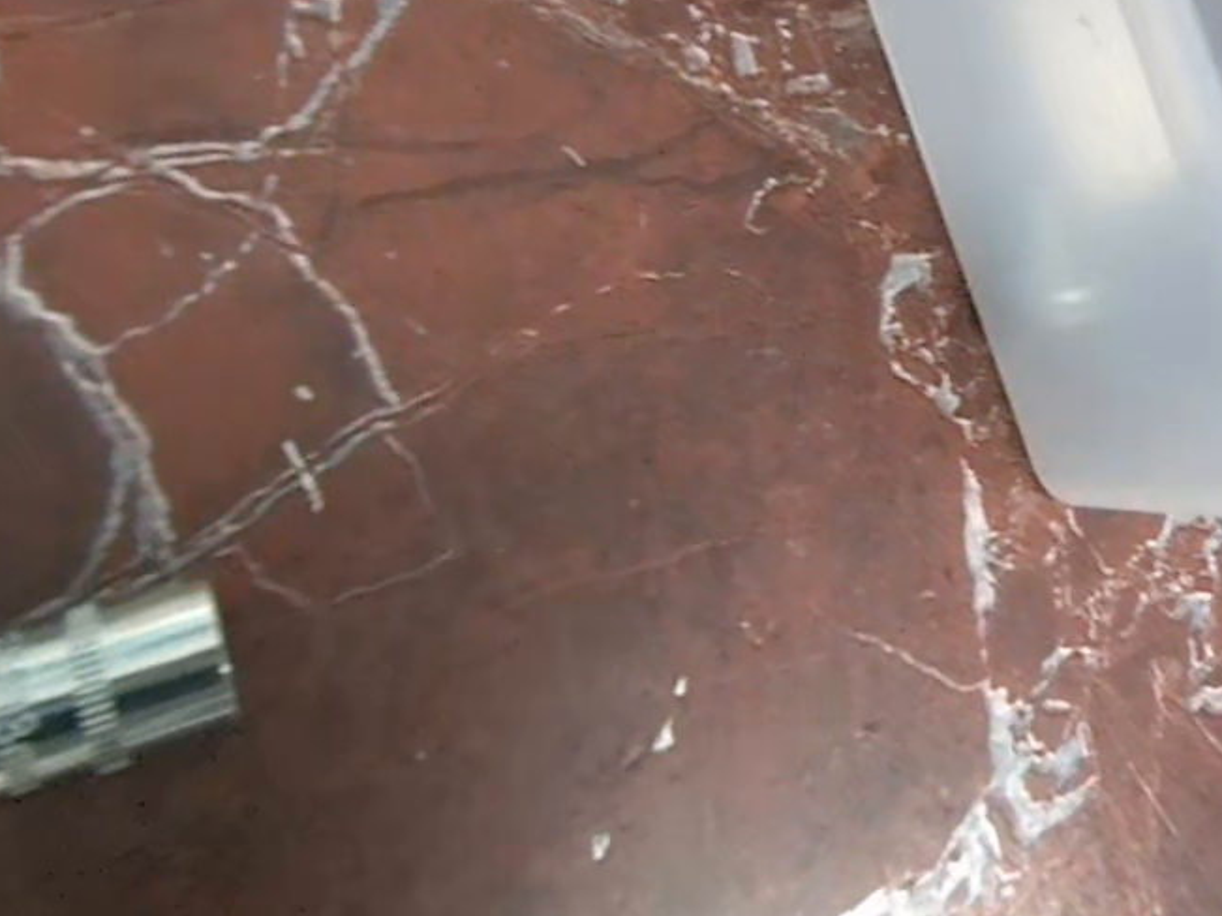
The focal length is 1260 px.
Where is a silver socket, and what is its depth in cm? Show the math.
Position in the image: (96, 684)
Edge pixels: (73, 609), (116, 768)
Apparent size = sqrt((116 - 73)^2 + (768 - 609)^2) = 165 px
True size: about 1.7 cm
Distance = focal length * true size / apparent size = 1260 * 1.7 / 165 = 13.0 cm
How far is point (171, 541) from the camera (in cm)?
15.8
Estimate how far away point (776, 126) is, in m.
0.204
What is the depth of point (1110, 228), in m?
0.170
